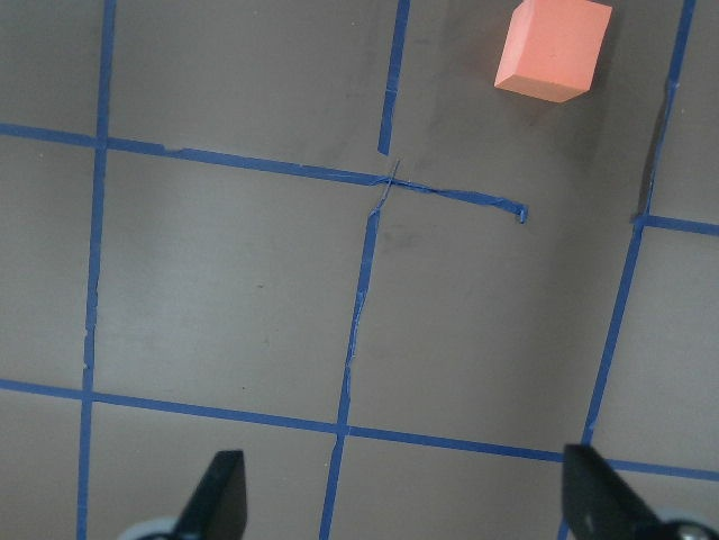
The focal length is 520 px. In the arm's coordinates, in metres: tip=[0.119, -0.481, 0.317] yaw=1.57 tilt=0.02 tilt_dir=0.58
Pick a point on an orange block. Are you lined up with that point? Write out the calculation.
Orange block: pixel (555, 36)
Spot straight below the gripper: (373, 292)
Offset right in the image: about 0.135 m
Offset up in the image: about 0.199 m
Image right, in the arm's axes = (cos(yaw), sin(yaw)) = (cos(1.57), sin(1.57)) = (0.001, 1.000)
Image up, in the arm's axes = (-sin(yaw), cos(yaw)) = (-1.000, 0.001)
Move = offset right * image right + offset up * image up = 0.135 * (0.001, 1.000) + 0.199 * (-1.000, 0.001) = (-0.199, 0.135) m
Goal = tip + move = (0.119, -0.481) + (-0.199, 0.135) = (-0.080, -0.346) m
Length of the move = sqrt((-0.199)^2 + 0.135^2) = 0.240 m
Lined up (within 0.02 m)? 0.240 >= 0.02, so no
